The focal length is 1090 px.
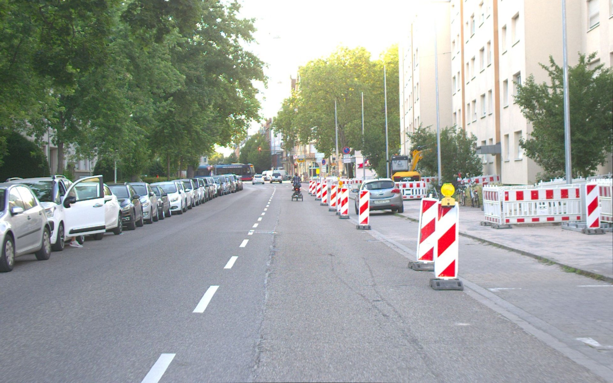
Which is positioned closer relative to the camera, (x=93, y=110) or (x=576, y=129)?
(x=576, y=129)

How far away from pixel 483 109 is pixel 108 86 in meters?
31.2

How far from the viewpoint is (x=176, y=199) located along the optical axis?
146ft

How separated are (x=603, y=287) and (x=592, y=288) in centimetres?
31

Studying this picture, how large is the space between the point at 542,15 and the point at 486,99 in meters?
20.0

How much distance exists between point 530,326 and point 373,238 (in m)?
16.7

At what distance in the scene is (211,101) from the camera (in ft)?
248

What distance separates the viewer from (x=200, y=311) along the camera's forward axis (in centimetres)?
1257

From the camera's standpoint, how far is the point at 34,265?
19151 mm

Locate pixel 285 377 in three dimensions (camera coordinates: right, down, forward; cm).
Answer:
(-15, 148, 859)

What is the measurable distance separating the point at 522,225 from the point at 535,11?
839 inches

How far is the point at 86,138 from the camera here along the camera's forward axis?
48693 millimetres

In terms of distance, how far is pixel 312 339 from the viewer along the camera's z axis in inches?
416

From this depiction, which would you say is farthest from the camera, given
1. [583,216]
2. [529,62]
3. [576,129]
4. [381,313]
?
[529,62]

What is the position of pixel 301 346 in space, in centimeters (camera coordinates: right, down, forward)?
(-3, 146, 1009)

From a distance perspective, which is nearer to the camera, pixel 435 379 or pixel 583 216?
pixel 435 379

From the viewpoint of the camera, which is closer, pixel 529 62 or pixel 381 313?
pixel 381 313

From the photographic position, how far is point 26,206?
1883 cm

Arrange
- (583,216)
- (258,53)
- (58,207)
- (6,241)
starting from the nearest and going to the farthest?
(6,241), (58,207), (583,216), (258,53)

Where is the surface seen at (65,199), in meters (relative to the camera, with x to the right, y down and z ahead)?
(-5.21, 0.26, 23.82)

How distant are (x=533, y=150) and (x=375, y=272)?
33673mm

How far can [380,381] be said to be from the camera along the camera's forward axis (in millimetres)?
8380

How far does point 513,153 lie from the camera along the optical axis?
57009 millimetres
